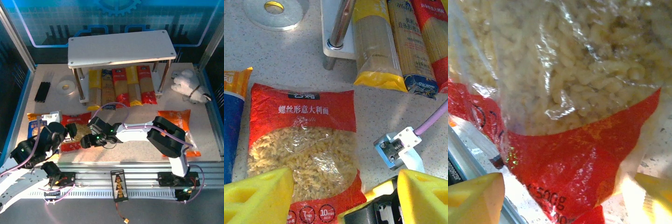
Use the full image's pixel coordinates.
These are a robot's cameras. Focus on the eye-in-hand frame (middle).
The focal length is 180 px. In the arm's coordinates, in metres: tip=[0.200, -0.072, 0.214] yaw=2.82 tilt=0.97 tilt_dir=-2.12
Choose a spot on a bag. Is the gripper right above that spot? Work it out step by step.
Bag: at (303, 149)
Where the gripper would land: (305, 192)
Error right in the image: about -0.010 m
Error up in the image: about 0.056 m
Image right, in the arm's axes = (cos(yaw), sin(yaw)) = (cos(2.82), sin(2.82)) = (-0.949, 0.316)
Image up, in the arm's axes = (-sin(yaw), cos(yaw)) = (-0.316, -0.949)
Move = error right * image right + error up * image up = -0.010 * (-0.949, 0.316) + 0.056 * (-0.316, -0.949) = (-0.008, -0.056) m
Target = tip + move = (0.200, -0.072) + (-0.008, -0.056) = (0.192, -0.128) m
Length of the move = sqrt((-0.008)^2 + (-0.056)^2) = 0.057 m
Lined up (within 0.02 m)? 0.057 >= 0.02, so no
